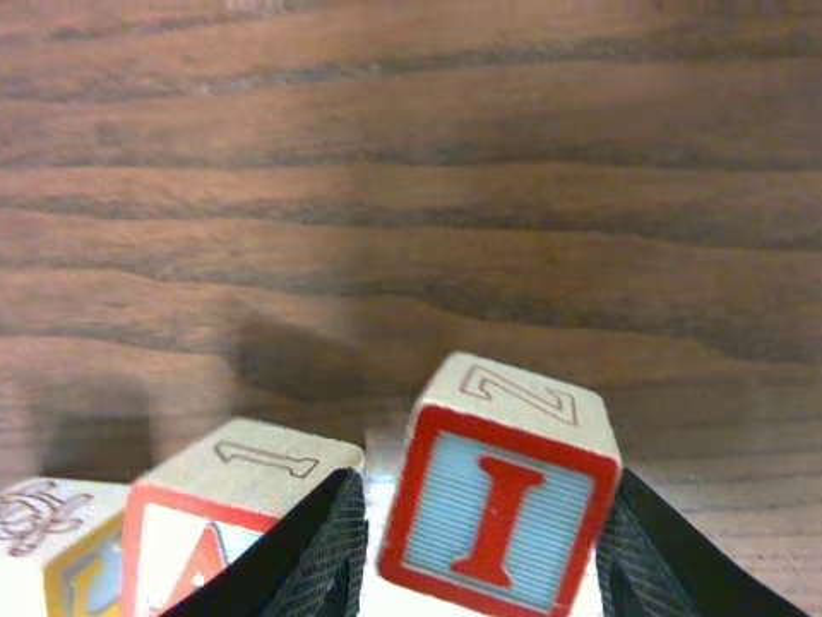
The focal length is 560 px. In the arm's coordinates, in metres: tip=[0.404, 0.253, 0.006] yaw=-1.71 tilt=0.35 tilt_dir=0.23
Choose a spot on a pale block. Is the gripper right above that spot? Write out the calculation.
Pale block: at (26, 549)
Spot straight below the gripper: (471, 510)
Offset right in the picture ≈ -0.077 m
Offset up in the picture ≈ -0.008 m
Picture right, in the arm's axes = (cos(yaw), sin(yaw)) = (cos(-1.71), sin(-1.71)) = (-0.139, -0.990)
Picture up, in the arm's axes = (-sin(yaw), cos(yaw)) = (0.990, -0.139)
Move = offset right × picture right + offset up × picture up = -0.077 × (-0.139, -0.990) + (-0.008) × (0.990, -0.139) = (0.003, 0.077) m
New position = tip + move = (0.404, 0.253) + (0.003, 0.077) = (0.407, 0.330) m
Length of the move = √(0.003² + 0.077²) = 0.077 m
Lined up (within 0.02 m)? 0.077 ≥ 0.02, so no
